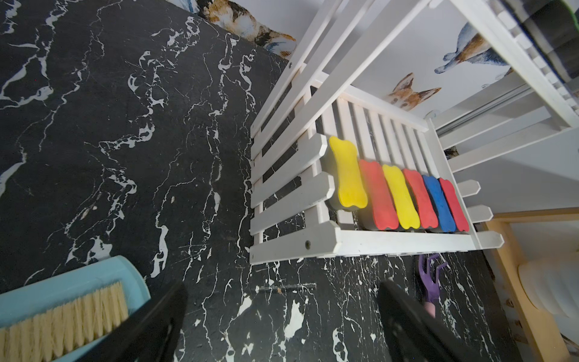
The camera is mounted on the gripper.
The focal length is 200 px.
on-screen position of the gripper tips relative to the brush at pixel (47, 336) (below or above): above
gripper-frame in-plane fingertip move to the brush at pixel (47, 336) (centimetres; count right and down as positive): -19.5, 9.7
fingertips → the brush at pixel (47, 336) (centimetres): 22.0
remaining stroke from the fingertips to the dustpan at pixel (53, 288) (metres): 0.057
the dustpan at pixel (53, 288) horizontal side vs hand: left
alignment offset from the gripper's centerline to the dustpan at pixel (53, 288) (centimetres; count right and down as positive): -20.6, 7.7
